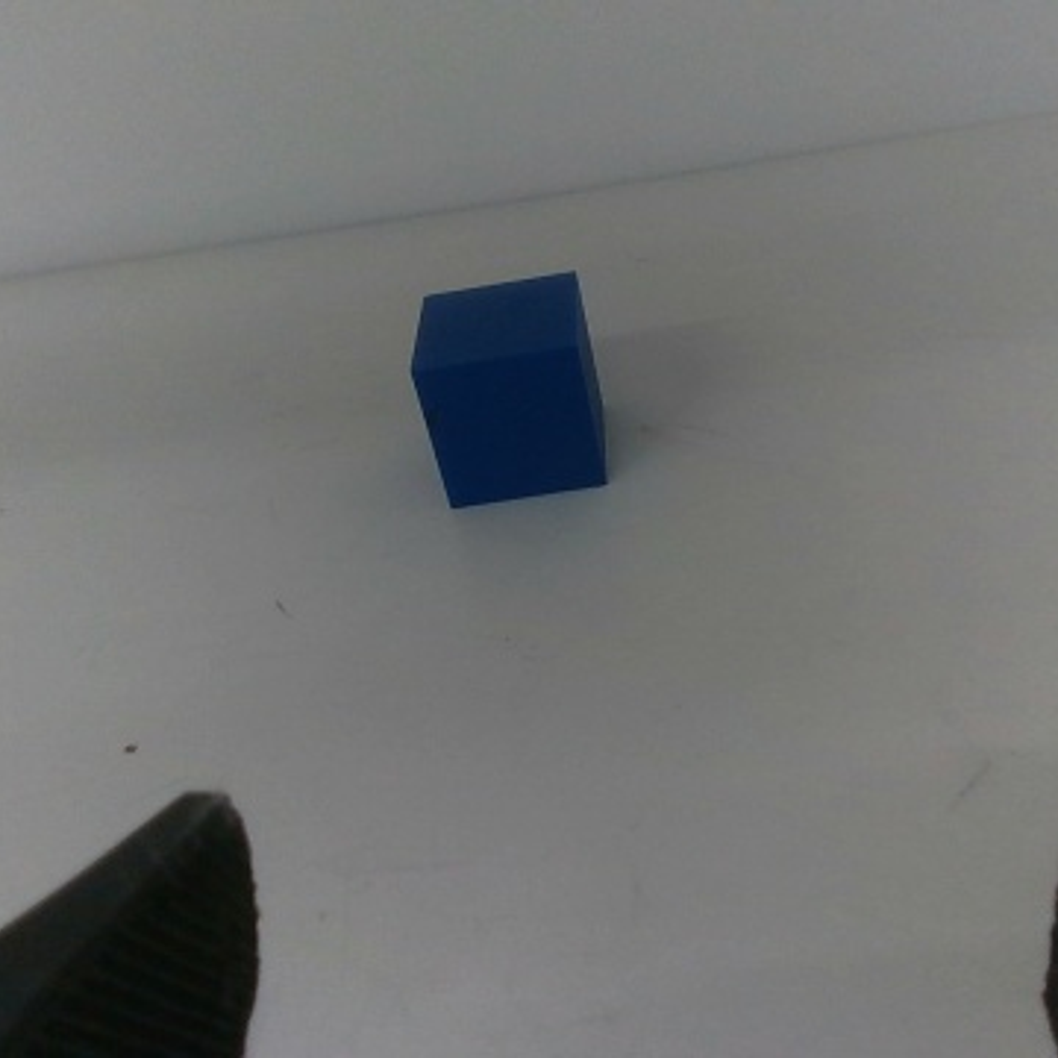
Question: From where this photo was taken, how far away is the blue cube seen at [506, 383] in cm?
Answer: about 39.6 cm

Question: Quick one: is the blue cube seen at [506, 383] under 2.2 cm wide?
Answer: no

